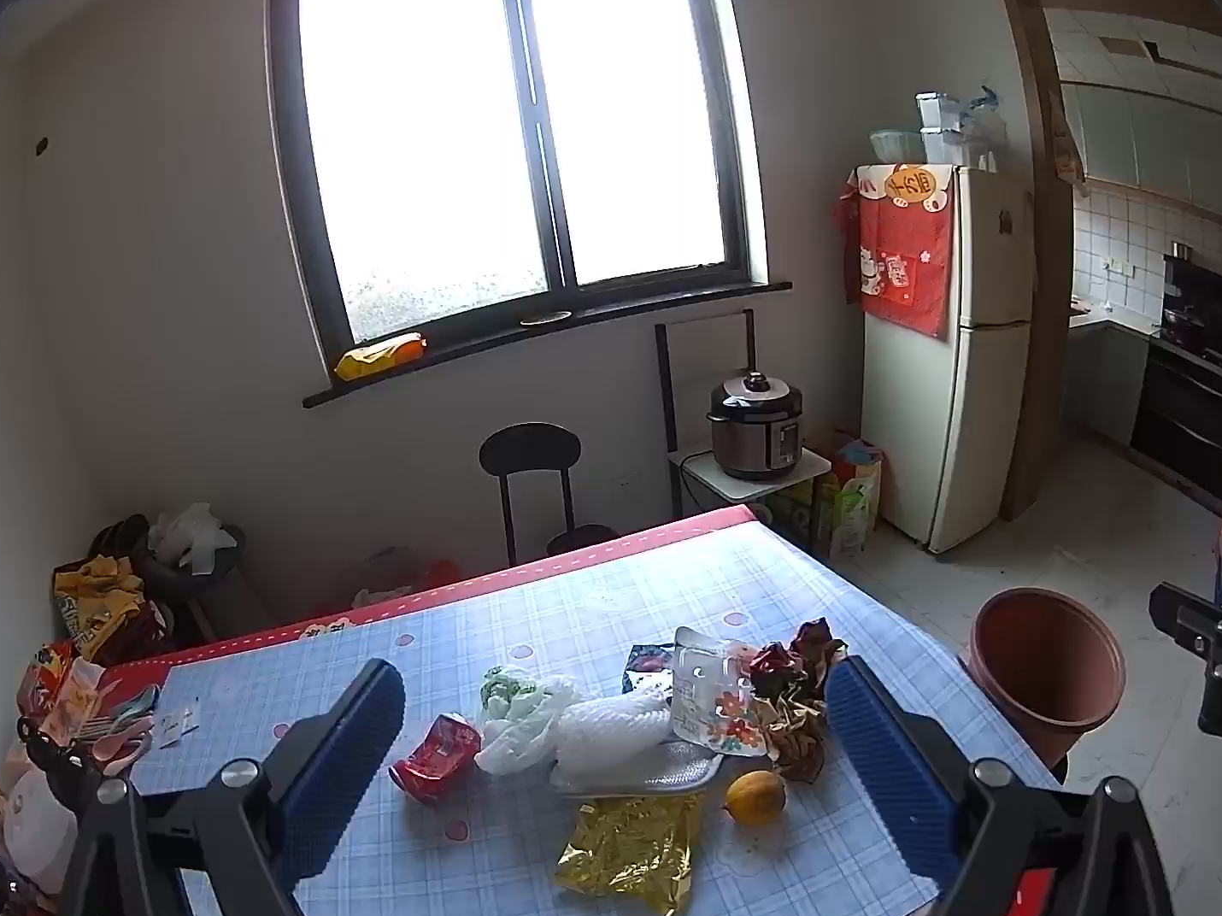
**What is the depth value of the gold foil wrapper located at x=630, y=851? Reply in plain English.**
The gold foil wrapper located at x=630, y=851 is at a depth of 39.0 cm.

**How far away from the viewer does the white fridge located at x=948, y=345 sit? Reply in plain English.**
The range from the camera to the white fridge located at x=948, y=345 is 135.6 cm.

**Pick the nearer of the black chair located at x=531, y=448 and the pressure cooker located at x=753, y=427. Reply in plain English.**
Comparing the black chair located at x=531, y=448 with the pressure cooker located at x=753, y=427, the nearer to the camera is the black chair.

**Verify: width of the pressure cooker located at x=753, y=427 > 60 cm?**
No.

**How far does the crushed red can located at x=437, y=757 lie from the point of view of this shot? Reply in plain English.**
The distance from the camera to the crushed red can located at x=437, y=757 is 48.0 cm.

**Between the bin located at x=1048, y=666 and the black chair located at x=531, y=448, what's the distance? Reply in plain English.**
The distance separating the bin located at x=1048, y=666 and the black chair located at x=531, y=448 is roughly 114.9 cm.

